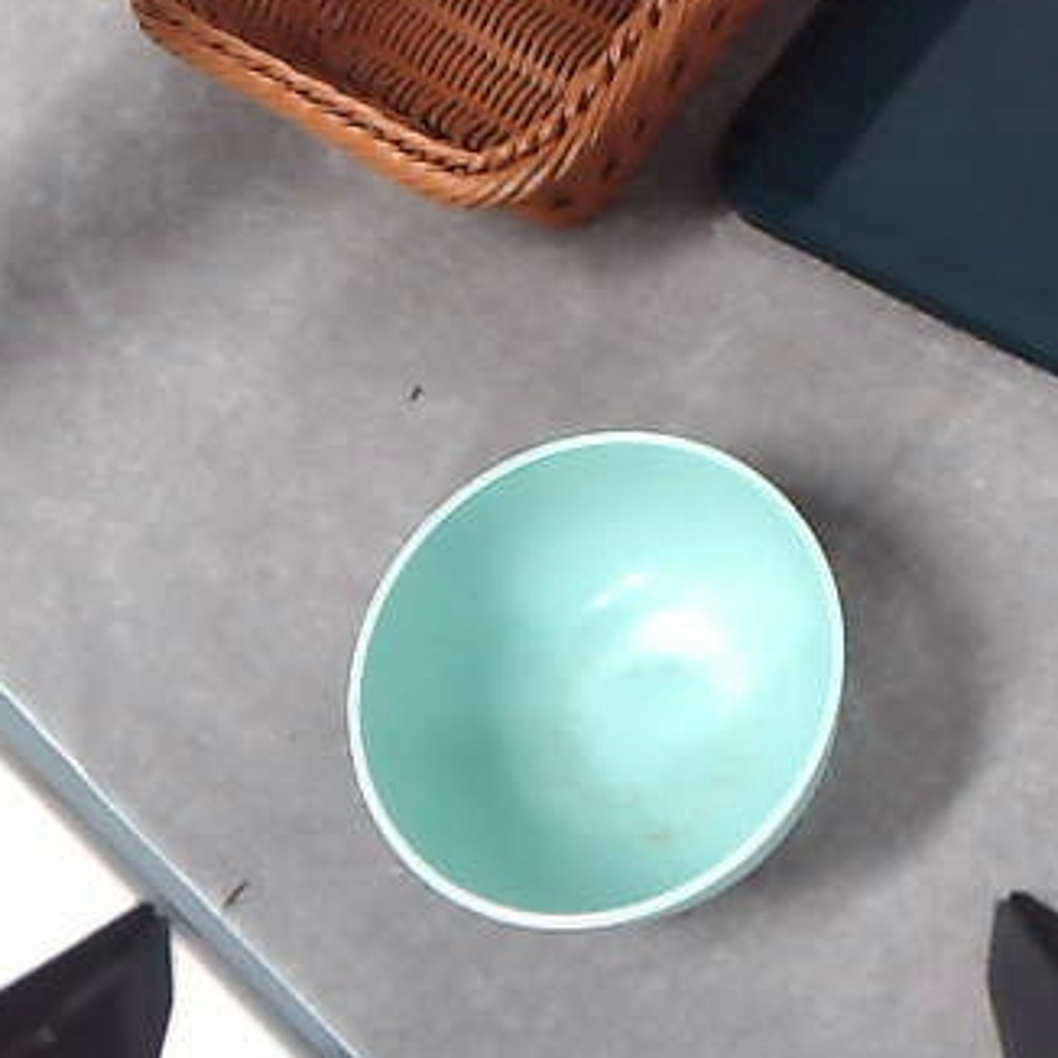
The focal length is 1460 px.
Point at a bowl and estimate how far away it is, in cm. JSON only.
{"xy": [595, 696], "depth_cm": 38.5}
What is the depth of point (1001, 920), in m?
0.12
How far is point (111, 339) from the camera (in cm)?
50.0
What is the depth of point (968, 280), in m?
0.39
